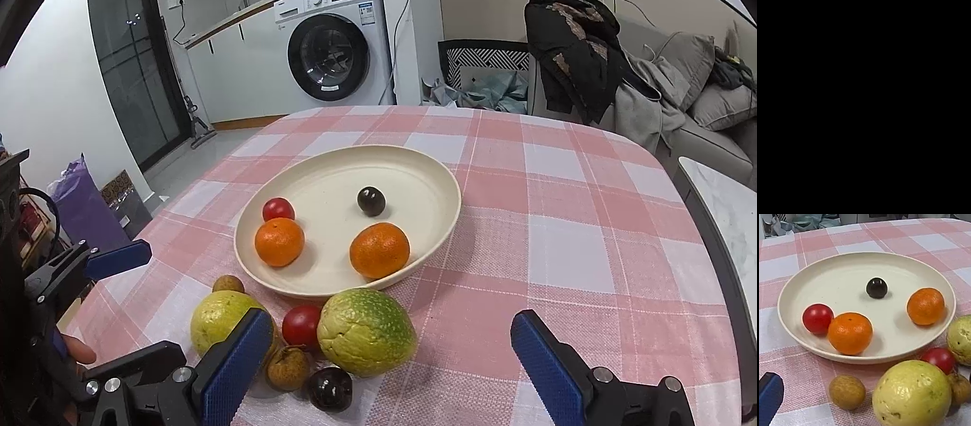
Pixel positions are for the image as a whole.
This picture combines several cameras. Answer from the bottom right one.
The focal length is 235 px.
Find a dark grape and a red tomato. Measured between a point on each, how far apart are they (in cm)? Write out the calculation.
Dark grape: pixel (876, 287), depth ≈ 27.3 cm
Red tomato: pixel (817, 318), depth ≈ 21.7 cm
Gap in the image plane ≈ 6.4 cm
Depth gap = 27.3 − 21.7 = 5.6 cm
Distance = √(gap in the image plane² + depth gap²) = √(6.4² + 5.6²) = 8.5 cm
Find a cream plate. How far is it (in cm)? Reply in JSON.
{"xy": [826, 274], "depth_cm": 31.0}
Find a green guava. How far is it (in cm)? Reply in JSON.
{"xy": [968, 339], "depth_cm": 18.1}
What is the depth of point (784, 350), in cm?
21.9
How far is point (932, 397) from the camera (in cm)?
13.1
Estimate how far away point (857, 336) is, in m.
0.197
